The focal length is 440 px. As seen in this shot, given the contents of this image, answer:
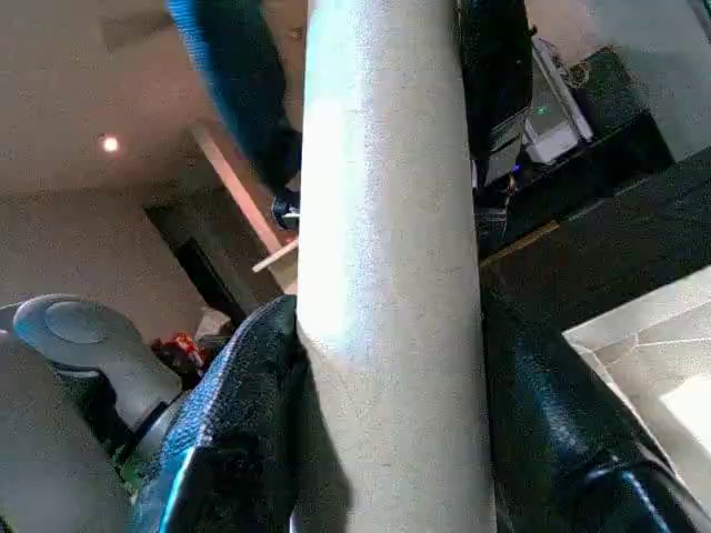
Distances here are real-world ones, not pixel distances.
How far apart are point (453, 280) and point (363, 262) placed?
18mm

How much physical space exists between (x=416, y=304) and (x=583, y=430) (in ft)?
0.11

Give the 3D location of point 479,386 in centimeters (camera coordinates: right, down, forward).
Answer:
(2.4, 2.3, 8.5)

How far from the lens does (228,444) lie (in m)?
0.06

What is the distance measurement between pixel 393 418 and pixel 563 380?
0.03 m

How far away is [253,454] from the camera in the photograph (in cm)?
6.6

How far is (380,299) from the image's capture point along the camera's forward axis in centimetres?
8.3

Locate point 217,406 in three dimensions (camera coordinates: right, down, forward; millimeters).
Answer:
(-21, 21, 67)

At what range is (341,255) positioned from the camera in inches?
3.45

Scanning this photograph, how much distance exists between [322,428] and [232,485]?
0.070 ft

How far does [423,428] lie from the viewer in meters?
0.08

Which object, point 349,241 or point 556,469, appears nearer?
point 556,469

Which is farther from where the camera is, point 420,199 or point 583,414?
point 420,199

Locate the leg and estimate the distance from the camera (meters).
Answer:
(389,278), 0.084 meters

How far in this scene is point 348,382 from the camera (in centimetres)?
8.0

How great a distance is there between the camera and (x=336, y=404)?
0.08 meters

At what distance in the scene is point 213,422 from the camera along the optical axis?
0.212 ft
